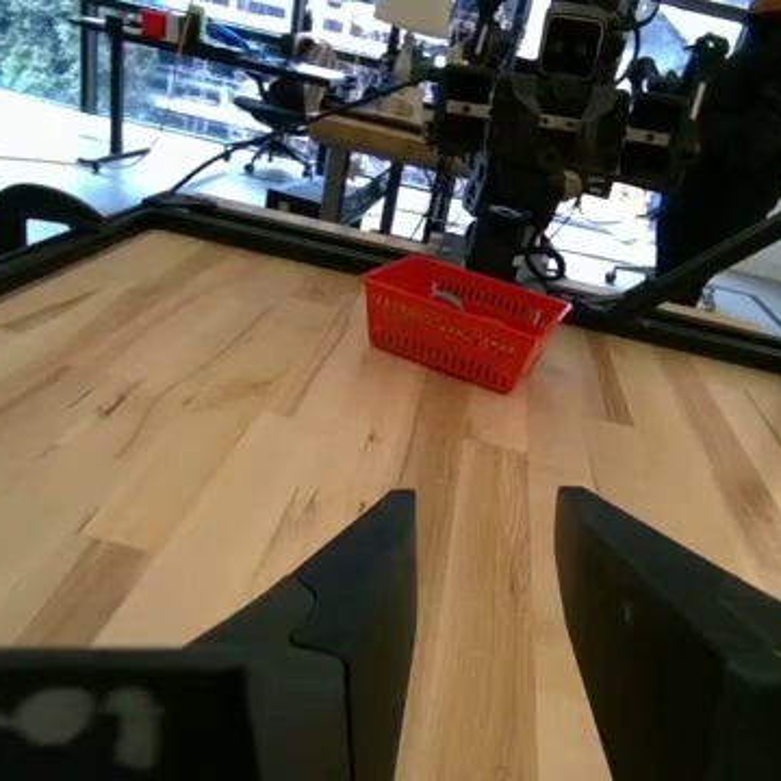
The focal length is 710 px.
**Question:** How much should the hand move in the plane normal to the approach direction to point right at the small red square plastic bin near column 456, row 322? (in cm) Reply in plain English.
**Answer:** To line the gripper up with the small red square plastic bin near column 456, row 322 in its own frame, it should move 0.9 centimeters right and 7.2 centimeters down.

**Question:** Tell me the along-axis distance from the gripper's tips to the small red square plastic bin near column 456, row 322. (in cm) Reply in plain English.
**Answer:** Depth-wise, along the approach, the small red square plastic bin lies in front of the fingers by 42.6 centimeters.

